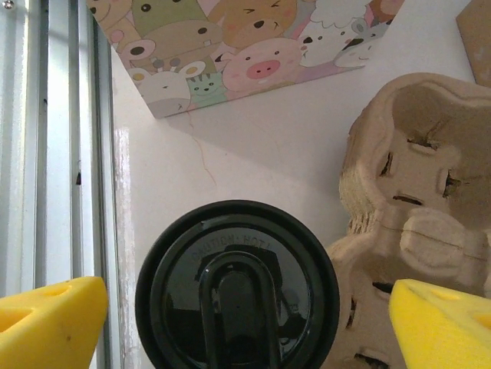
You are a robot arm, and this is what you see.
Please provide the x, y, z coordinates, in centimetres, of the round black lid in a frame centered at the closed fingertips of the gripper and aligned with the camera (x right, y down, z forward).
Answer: (-0.4, 0.9, 2.6)
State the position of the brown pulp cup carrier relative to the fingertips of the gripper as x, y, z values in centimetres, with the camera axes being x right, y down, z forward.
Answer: (12.2, -3.2, 12.2)
